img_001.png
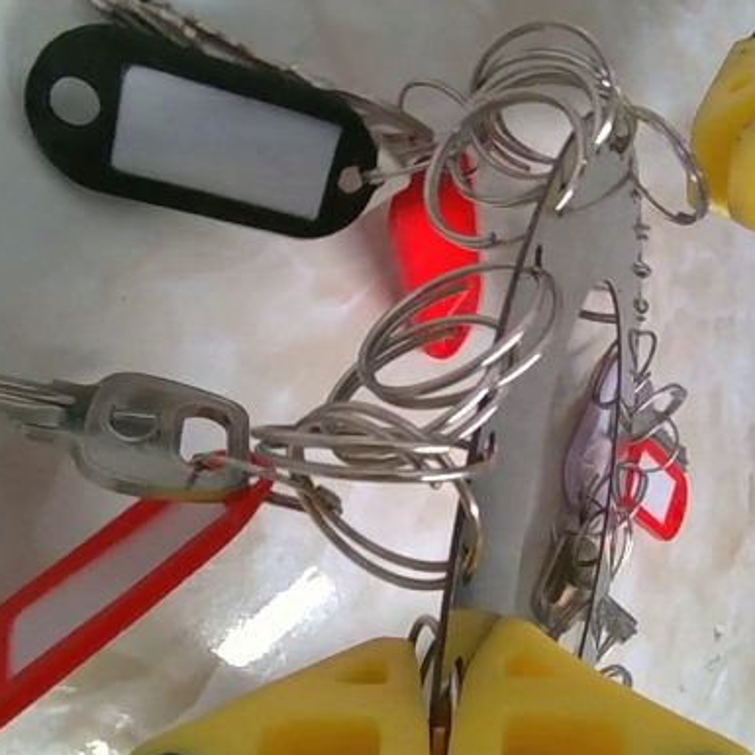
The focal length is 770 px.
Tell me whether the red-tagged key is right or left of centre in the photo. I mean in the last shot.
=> left
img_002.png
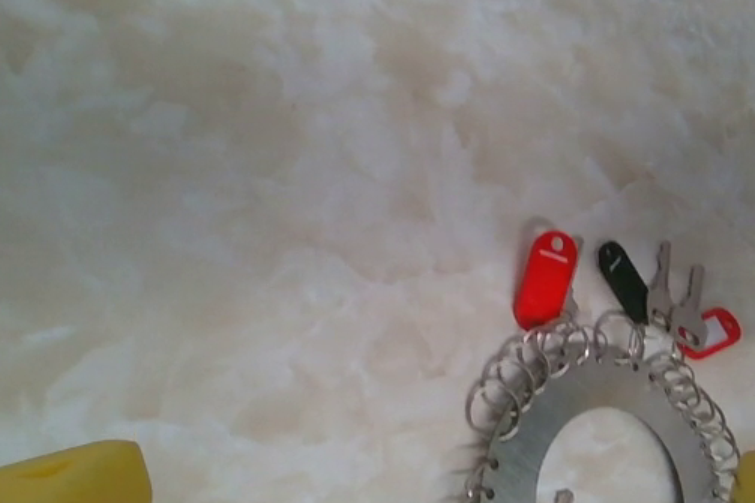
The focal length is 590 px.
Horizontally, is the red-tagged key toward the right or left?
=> right
